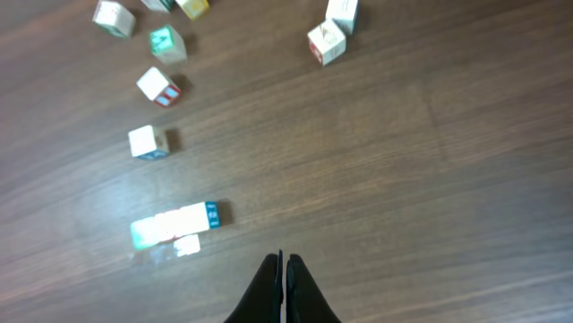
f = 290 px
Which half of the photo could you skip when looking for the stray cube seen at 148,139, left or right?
Right.
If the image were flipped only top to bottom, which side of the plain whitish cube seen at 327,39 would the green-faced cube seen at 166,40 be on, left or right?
Left.
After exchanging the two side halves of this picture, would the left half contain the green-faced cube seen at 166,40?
No.
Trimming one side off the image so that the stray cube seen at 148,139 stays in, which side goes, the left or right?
Right.
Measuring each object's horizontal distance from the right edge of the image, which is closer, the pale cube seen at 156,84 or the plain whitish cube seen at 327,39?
The plain whitish cube.
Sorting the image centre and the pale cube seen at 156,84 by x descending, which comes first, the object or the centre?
The centre.
